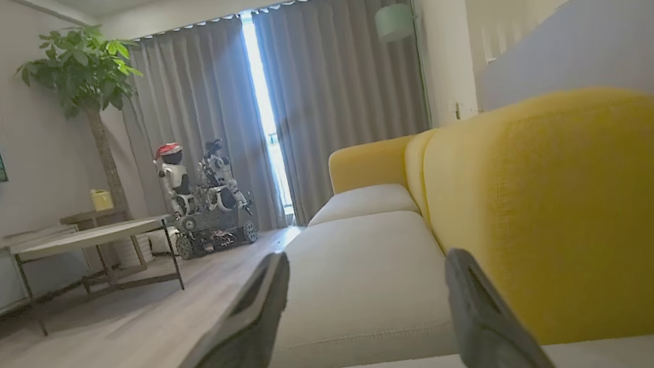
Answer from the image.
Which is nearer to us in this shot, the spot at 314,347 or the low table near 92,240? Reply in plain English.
Closer: the spot at 314,347
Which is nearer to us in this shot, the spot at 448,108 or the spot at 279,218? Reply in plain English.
Closer: the spot at 448,108
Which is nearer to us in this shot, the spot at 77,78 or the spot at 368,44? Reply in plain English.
Closer: the spot at 77,78
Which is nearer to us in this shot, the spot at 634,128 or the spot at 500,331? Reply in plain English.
Closer: the spot at 500,331
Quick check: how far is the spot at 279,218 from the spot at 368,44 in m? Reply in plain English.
Looks like 1.88 metres.
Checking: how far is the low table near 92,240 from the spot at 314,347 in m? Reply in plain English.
Around 1.94 metres.
